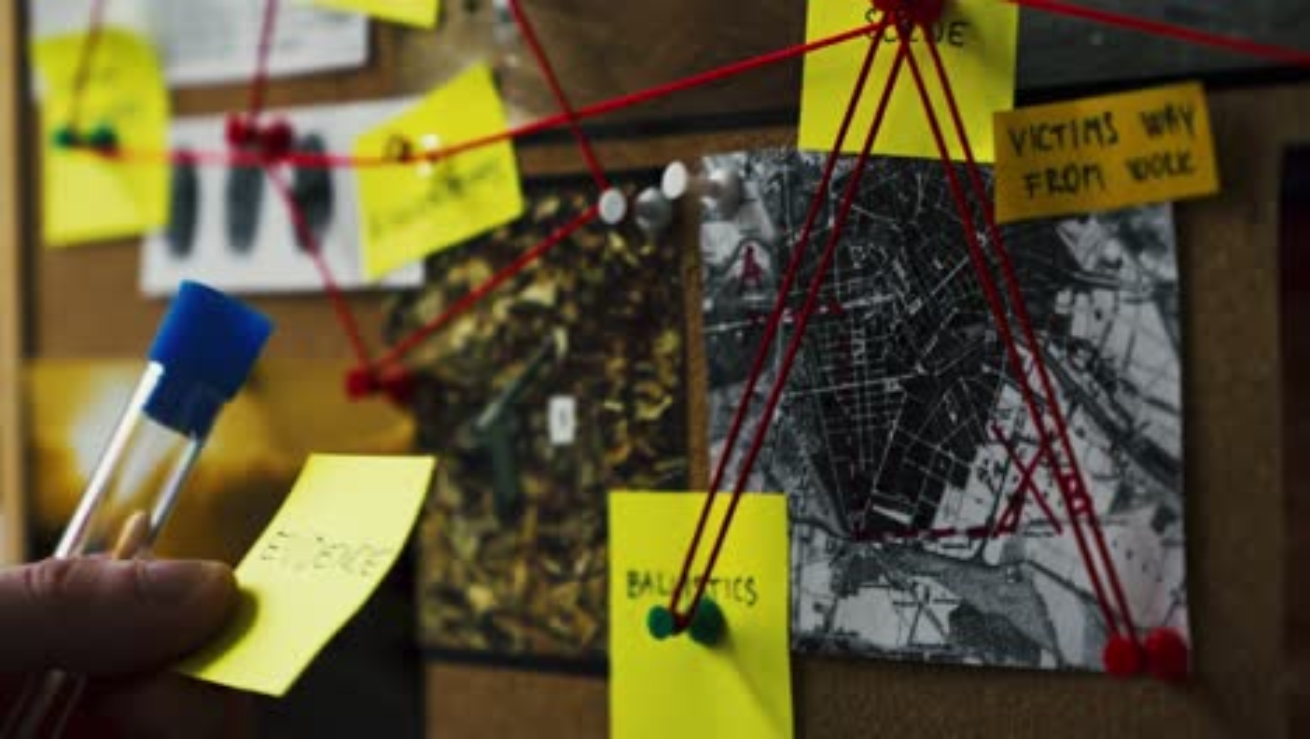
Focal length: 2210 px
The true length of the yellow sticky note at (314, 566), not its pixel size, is 95 millimetres.
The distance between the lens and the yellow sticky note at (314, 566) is 729 millimetres.
